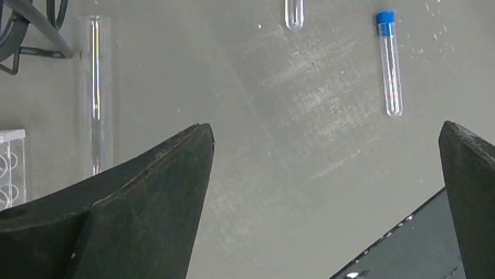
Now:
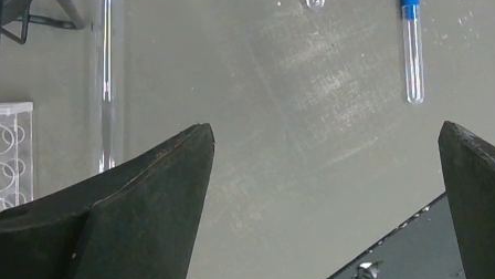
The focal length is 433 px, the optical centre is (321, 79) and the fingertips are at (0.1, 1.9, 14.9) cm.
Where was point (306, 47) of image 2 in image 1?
[287, 66]
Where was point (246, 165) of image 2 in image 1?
[232, 182]
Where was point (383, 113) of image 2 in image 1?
[364, 127]
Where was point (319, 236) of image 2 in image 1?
[306, 248]
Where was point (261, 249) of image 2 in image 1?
[250, 263]
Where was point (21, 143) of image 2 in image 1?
[14, 169]
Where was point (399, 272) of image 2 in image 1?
out of view
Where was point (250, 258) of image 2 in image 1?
[239, 273]
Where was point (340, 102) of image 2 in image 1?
[322, 118]
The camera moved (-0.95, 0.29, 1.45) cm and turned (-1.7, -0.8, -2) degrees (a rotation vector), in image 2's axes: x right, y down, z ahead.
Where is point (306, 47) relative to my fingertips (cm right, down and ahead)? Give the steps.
Match in image 1: (287, 66)
Lens distortion: small
Corrected for the turn = (287, 66) rotated by (1.7, 0.8, 2) degrees = (294, 52)
Parallax in x = 294 - 306 = -12 px
Pixels from centre = 294 - 321 = -27 px
Depth = (focal length * move right - pixels from centre * move ahead) / parallax = (433 * (-0.95) - (-27) * 1.45) / (-12) = (-411.35 - (-39.15)) / (-12) = -372.2 / (-12) = 31.0 cm
Right of the camera = (x - centre x) * depth / focal length = (306 - 321) * 31.0 / 433 = -1.1 cm
Down from the camera = (y - centre y) * depth / focal length = (47 - 79) * 31.0 / 433 = -2.3 cm
From the fingertips = (right, down, depth) - fingertips = (-1.1, -2.3, 31.0) - (0.1, 1.9, 14.9) = (-1.2, -4.2, 16.1) cm
Between the fingers? no
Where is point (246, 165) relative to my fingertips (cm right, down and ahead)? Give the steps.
Match in image 1: (232, 182)
Lens distortion: small
Corrected for the turn = (232, 182) rotated by (1.7, 0.8, 2) degrees = (236, 165)
Parallax in x = 236 - 246 = -10 px
Pixels from centre = 236 - 321 = -85 px
Depth = (focal length * move right - pixels from centre * move ahead) / parallax = (433 * (-0.95) - (-85) * 1.45) / (-10) = (-411.35 - (-123.25)) / (-10) = -288.1 / (-10) = 28.8 cm
Right of the camera = (x - centre x) * depth / focal length = (246 - 321) * 28.8 / 433 = -5.0 cm
Down from the camera = (y - centre y) * depth / focal length = (165 - 79) * 28.8 / 433 = 5.7 cm
From the fingertips = (right, down, depth) - fingertips = (-5.0, 5.7, 28.8) - (0.1, 1.9, 14.9) = (-5.1, 3.8, 13.9) cm
Between the fingers? no
